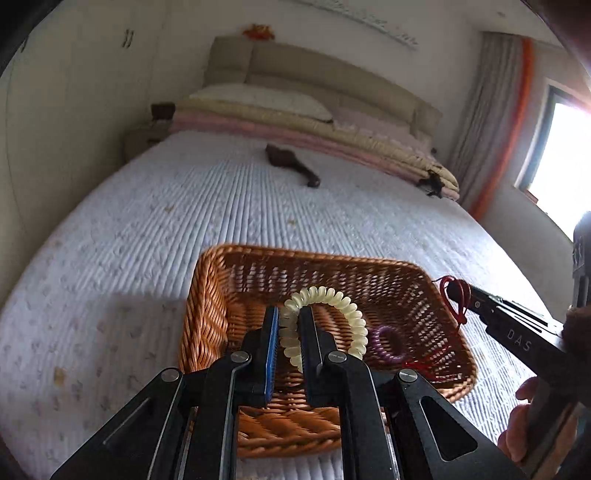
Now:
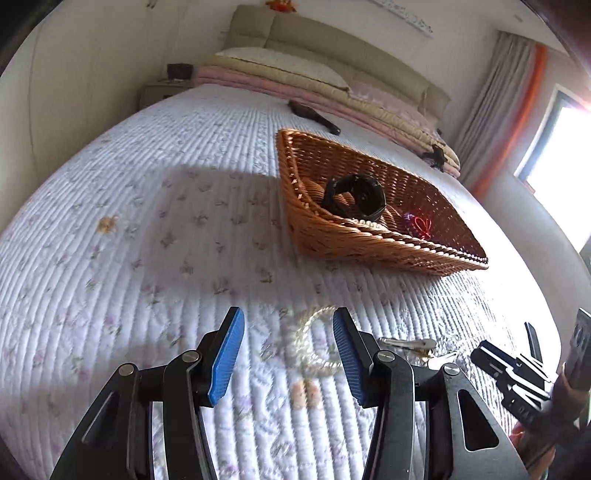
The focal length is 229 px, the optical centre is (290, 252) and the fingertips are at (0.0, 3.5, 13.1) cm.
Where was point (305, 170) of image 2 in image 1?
[246, 287]
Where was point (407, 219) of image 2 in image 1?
[376, 337]
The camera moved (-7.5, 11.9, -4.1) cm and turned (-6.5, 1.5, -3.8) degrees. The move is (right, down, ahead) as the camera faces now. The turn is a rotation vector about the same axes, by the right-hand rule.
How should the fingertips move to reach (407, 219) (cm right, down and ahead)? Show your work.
Same point in image 1: (376, 337)
Lens distortion: too large to triangulate
Depth ~ 26.9 cm
Right of the camera ~ 15.4 cm
Down from the camera ~ -4.3 cm
From the fingertips = (right, down, depth) - fingertips = (15.4, -4.3, 26.9) - (0.0, 3.5, 13.1) = (15.4, -7.8, 13.8) cm
Would closing now pinch that exact spot? no
